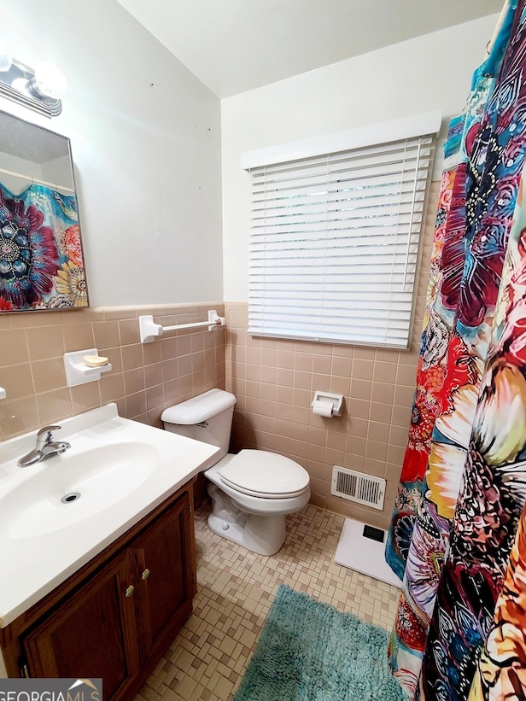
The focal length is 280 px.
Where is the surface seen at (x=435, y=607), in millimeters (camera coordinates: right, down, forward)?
(358, 532, 566)

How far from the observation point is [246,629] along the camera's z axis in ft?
3.68

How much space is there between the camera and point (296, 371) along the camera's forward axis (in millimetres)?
1664

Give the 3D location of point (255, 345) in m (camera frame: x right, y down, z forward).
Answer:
(-0.04, -0.03, 1.76)

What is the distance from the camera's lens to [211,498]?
168cm

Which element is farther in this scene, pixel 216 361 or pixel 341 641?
pixel 216 361

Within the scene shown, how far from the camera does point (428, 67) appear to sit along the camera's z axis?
1.18m

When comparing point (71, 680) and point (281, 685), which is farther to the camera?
point (281, 685)

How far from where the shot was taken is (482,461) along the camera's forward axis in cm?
40

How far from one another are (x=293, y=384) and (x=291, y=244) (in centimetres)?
82

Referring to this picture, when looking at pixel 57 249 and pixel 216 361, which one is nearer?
pixel 57 249

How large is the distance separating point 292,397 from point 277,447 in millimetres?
376

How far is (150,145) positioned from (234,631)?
2083mm

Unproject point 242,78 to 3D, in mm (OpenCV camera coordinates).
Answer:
(-102, -1410, 1432)

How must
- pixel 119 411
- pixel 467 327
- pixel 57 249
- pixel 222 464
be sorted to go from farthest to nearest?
pixel 222 464 > pixel 119 411 > pixel 57 249 > pixel 467 327

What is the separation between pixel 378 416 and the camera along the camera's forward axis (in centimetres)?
149

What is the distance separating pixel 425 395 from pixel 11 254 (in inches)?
58.1

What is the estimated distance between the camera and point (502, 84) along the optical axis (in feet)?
1.73

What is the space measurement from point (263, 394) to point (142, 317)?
0.89 metres

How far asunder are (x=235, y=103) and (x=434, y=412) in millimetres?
1889

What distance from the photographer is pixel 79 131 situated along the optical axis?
98 cm

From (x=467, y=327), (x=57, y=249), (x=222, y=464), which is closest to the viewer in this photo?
(x=467, y=327)

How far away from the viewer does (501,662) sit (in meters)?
0.30
